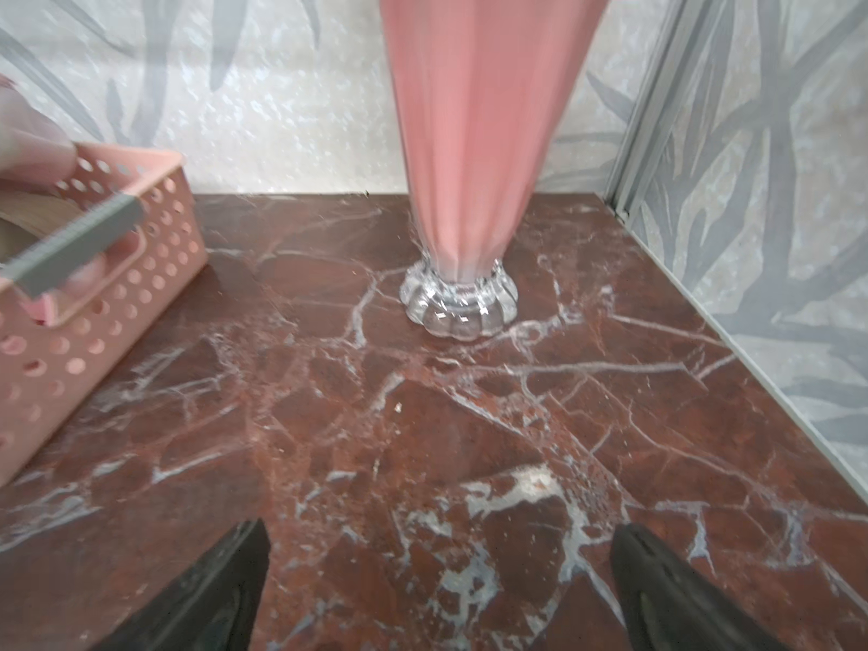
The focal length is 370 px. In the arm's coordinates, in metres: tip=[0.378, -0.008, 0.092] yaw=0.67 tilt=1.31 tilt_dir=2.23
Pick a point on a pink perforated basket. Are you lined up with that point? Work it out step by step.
Pink perforated basket: pixel (16, 367)
Going straight down, the gripper lands at: (432, 624)
Error right in the picture ≈ -0.199 m
Error up in the picture ≈ 0.079 m
Picture right, in the arm's axes = (cos(yaw), sin(yaw)) = (cos(0.67), sin(0.67)) = (0.784, 0.621)
Picture up, in the arm's axes = (-sin(yaw), cos(yaw)) = (-0.621, 0.784)
Move = error right * picture right + error up * picture up = -0.199 * (0.784, 0.621) + 0.079 * (-0.621, 0.784) = (-0.205, -0.062) m
Target = tip + move = (0.378, -0.008) + (-0.205, -0.062) = (0.173, -0.070) m
Length of the move = sqrt((-0.205)^2 + (-0.062)^2) = 0.214 m
Lined up (within 0.02 m)? 0.214 >= 0.02, so no
